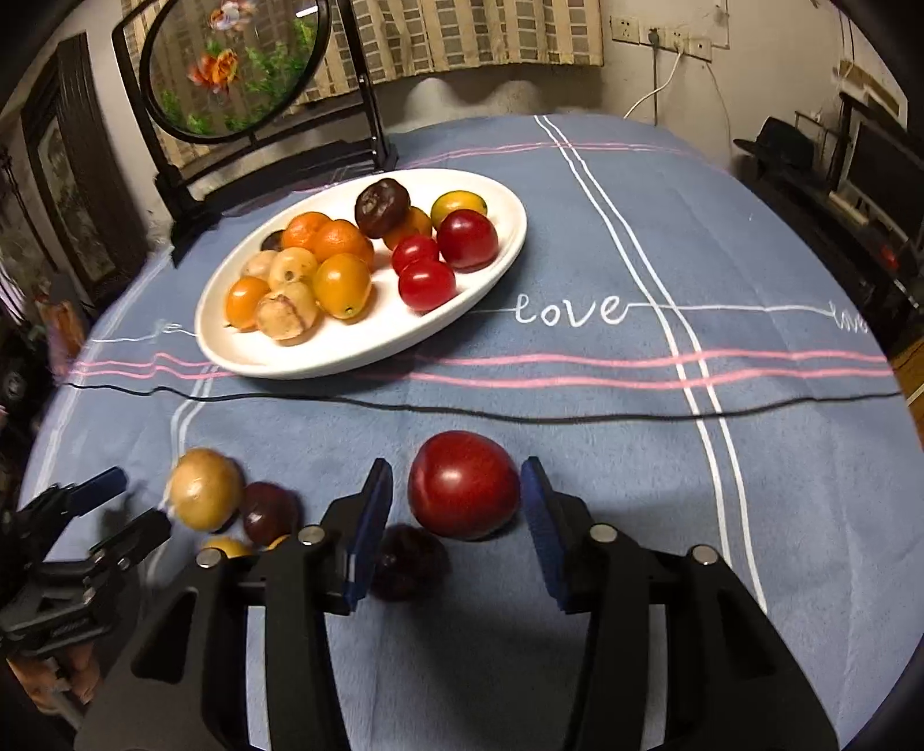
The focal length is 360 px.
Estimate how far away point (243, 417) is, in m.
0.186
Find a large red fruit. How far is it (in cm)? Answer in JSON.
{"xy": [463, 483], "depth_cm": 11.2}
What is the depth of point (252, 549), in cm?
13.6
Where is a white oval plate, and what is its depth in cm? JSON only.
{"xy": [252, 350], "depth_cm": 21.0}
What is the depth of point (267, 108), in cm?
31.0
